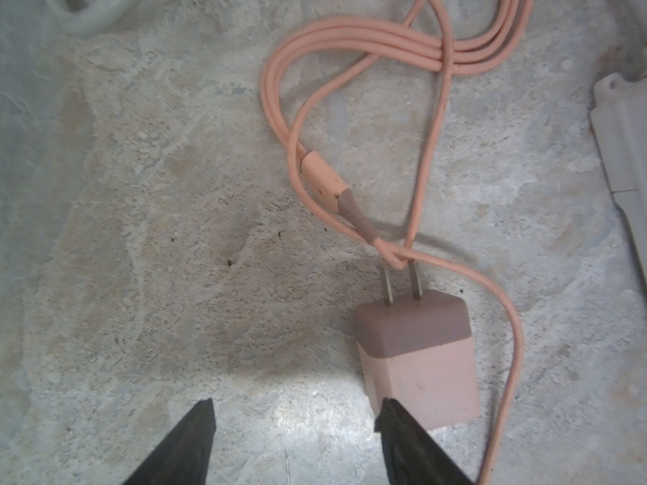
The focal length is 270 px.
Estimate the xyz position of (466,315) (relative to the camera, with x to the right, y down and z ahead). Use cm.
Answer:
(5.5, 2.7, 11.1)

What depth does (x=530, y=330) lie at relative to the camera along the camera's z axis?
0.143m

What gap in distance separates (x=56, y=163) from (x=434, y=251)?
6.80 inches

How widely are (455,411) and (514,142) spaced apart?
117 millimetres

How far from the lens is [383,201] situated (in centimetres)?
13.1

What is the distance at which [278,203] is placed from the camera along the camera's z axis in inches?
4.83

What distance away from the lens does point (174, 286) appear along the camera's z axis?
4.54 inches

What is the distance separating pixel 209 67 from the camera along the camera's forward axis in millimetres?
118

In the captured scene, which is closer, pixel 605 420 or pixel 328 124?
pixel 328 124

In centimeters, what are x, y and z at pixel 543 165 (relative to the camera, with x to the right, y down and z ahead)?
(10.4, -3.4, 14.3)

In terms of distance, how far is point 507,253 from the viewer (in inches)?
5.53

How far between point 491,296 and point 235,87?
150mm

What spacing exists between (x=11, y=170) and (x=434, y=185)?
187 millimetres

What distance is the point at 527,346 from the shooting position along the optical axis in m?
0.142

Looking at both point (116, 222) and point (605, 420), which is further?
point (605, 420)

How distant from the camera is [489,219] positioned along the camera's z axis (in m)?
0.139

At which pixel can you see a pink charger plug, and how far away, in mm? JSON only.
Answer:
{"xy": [418, 361], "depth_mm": 107}
